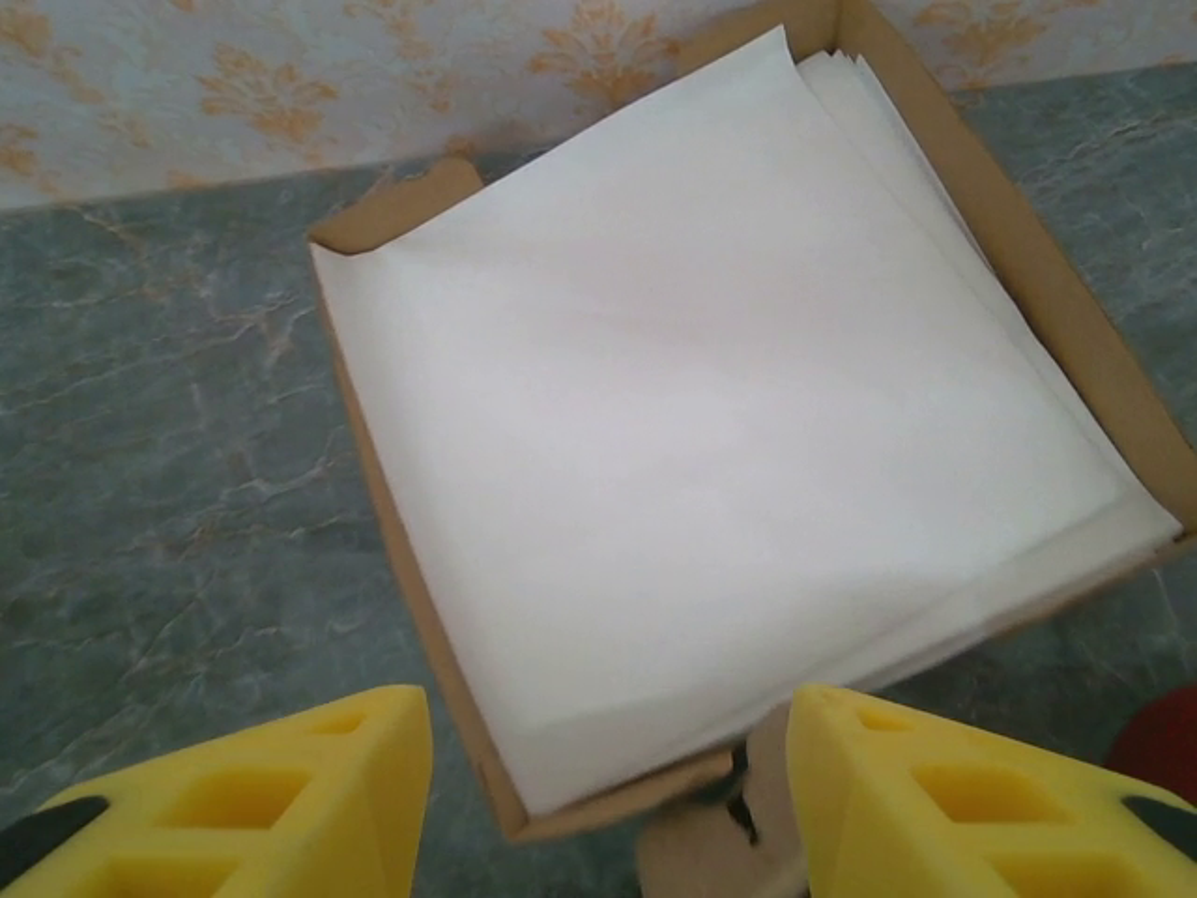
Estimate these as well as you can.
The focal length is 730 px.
1. In the real world, how wide is the white napkin, in mm?
202 millimeters
